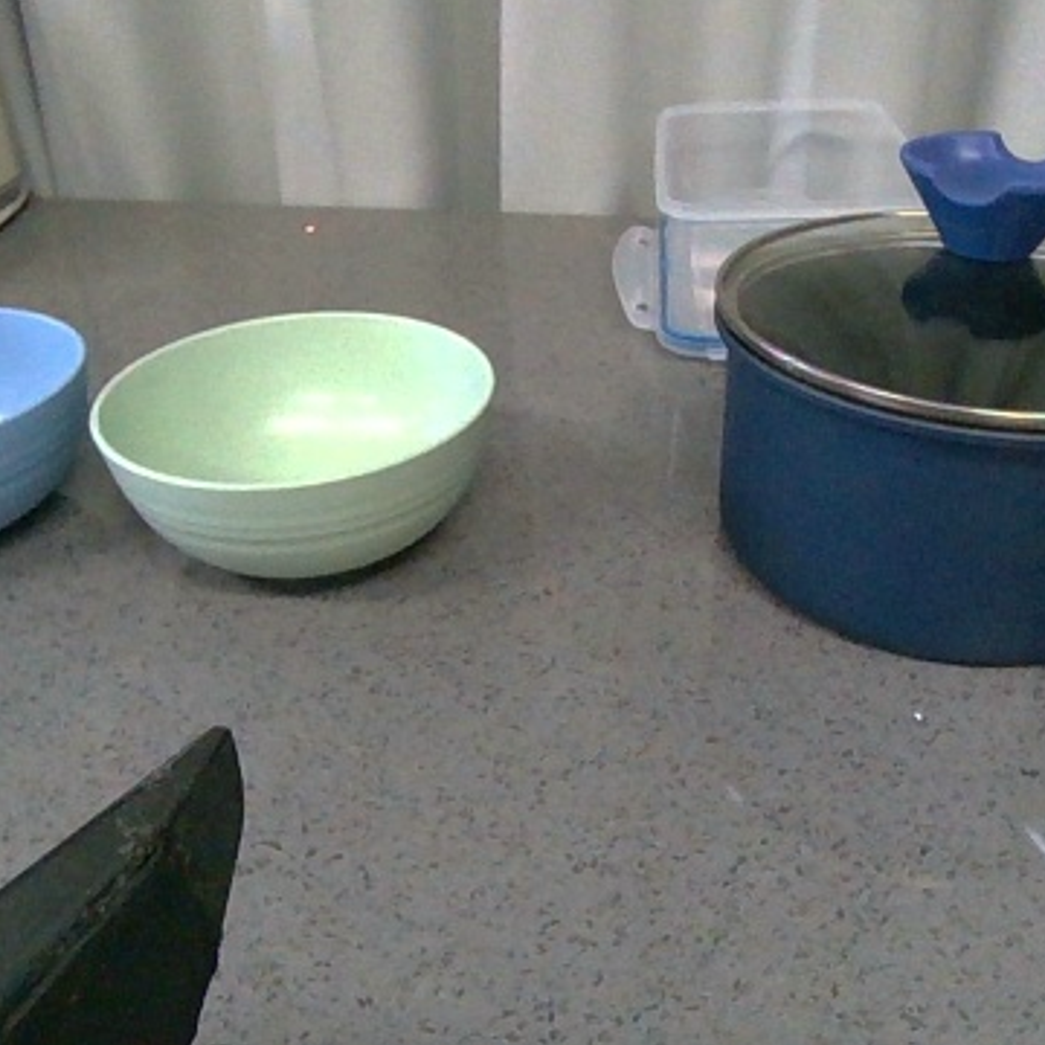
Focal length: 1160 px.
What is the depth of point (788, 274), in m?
0.387
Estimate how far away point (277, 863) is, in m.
0.285
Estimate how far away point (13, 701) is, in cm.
33.9
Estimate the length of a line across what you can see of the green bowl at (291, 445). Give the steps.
Actual size: about 12.3 cm
Edges: (97, 444), (483, 444)
Size in pixels = 483 - 97 = 386 px
